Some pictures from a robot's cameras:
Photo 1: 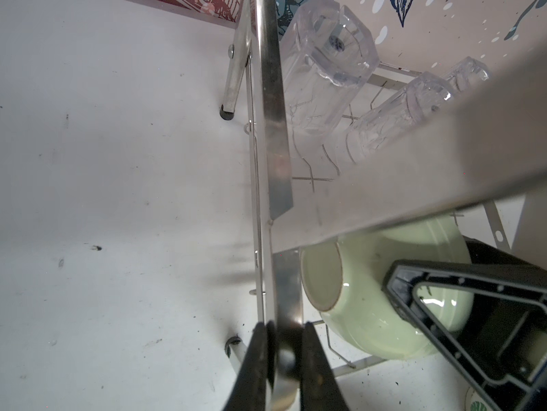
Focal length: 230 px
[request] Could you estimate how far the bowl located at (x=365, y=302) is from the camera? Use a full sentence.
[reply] The bowl located at (x=365, y=302) sits 0.124m from the camera.
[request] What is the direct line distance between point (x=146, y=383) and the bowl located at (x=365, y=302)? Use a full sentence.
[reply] Taking depth into account, point (x=146, y=383) and the bowl located at (x=365, y=302) are 0.181m apart.
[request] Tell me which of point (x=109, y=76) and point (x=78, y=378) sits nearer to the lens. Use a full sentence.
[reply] Of point (x=109, y=76) and point (x=78, y=378), the shallower in depth is point (x=78, y=378).
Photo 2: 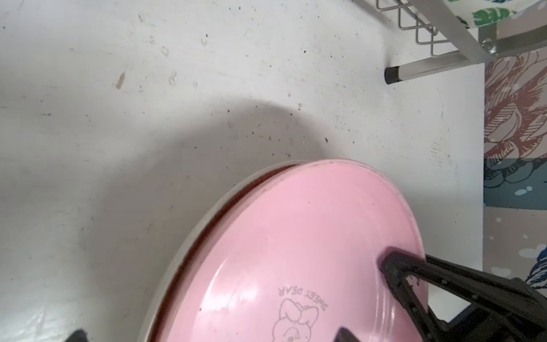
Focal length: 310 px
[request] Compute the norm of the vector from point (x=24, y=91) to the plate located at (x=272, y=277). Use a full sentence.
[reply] The 3D distance between point (x=24, y=91) and the plate located at (x=272, y=277) comes to 0.150m.
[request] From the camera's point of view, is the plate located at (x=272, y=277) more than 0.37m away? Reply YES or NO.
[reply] NO
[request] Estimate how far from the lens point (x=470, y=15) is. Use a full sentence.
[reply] Point (x=470, y=15) has a depth from the camera of 0.221m.
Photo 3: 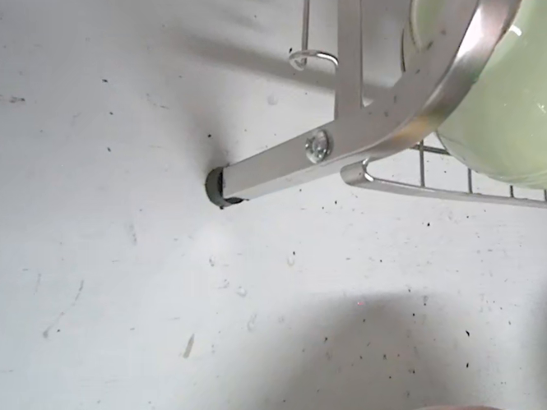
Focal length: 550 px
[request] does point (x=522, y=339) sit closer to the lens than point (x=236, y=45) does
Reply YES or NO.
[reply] NO
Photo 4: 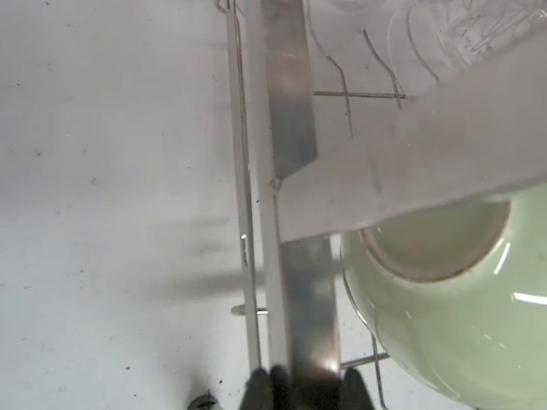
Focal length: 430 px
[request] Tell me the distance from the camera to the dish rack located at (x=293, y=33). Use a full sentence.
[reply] The camera depth at the dish rack located at (x=293, y=33) is 0.100m.
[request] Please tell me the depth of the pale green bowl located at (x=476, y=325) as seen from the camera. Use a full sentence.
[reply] The camera sees the pale green bowl located at (x=476, y=325) at a depth of 0.125m.
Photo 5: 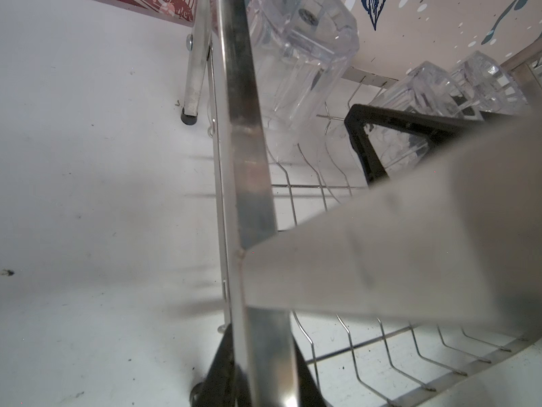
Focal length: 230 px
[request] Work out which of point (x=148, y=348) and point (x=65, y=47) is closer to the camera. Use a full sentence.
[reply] In the comparison between point (x=148, y=348) and point (x=65, y=47), the closer to the camera is point (x=148, y=348).
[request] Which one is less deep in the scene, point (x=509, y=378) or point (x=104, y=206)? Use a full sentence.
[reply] Comparing point (x=509, y=378) and point (x=104, y=206), the smaller distance from the camera belongs to point (x=104, y=206).
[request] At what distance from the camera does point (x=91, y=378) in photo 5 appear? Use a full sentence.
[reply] Point (x=91, y=378) in photo 5 appears at a camera distance of 0.145m.
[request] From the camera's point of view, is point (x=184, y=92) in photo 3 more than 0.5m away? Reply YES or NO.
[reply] NO
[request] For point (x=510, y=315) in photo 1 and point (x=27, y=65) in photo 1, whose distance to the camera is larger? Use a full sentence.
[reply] Between point (x=27, y=65) in photo 1 and point (x=510, y=315) in photo 1, the one that lies farther from the camera is point (x=27, y=65) in photo 1.
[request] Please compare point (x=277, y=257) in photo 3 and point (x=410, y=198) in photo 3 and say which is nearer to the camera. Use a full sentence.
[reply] Of point (x=277, y=257) in photo 3 and point (x=410, y=198) in photo 3, the shallower in depth is point (x=277, y=257) in photo 3.
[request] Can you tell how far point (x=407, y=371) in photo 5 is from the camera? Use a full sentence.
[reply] Point (x=407, y=371) in photo 5 appears at a camera distance of 0.254m.
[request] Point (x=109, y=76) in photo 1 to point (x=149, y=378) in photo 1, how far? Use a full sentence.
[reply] The straight-line distance between point (x=109, y=76) in photo 1 and point (x=149, y=378) in photo 1 is 0.261m.
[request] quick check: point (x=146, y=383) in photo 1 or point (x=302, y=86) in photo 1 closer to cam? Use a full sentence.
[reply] Between point (x=302, y=86) in photo 1 and point (x=146, y=383) in photo 1, the nearer to the camera turns out to be point (x=302, y=86) in photo 1.
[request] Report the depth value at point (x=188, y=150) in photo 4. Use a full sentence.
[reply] Point (x=188, y=150) in photo 4 has a depth from the camera of 0.242m.
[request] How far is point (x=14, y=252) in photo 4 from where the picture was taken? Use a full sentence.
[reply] Point (x=14, y=252) in photo 4 sits 0.210m from the camera.
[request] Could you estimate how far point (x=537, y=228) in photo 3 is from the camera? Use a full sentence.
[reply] Relative to the camera, point (x=537, y=228) in photo 3 sits at a depth of 0.369m.
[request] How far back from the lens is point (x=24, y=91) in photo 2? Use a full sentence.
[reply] The camera is separated from point (x=24, y=91) in photo 2 by 0.105m.
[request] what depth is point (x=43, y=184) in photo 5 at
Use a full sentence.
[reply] From the lens, point (x=43, y=184) in photo 5 is about 0.162m away.
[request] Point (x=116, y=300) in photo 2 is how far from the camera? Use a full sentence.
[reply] The image puts point (x=116, y=300) in photo 2 at a depth of 0.136m.
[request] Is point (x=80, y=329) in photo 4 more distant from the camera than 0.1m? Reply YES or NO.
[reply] YES
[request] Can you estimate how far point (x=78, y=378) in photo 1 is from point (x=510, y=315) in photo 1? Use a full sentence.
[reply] Point (x=78, y=378) in photo 1 lies at a distance from point (x=510, y=315) in photo 1 of about 0.274m.
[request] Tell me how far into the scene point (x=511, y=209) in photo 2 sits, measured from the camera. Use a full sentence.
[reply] Point (x=511, y=209) in photo 2 sits 0.687m from the camera.
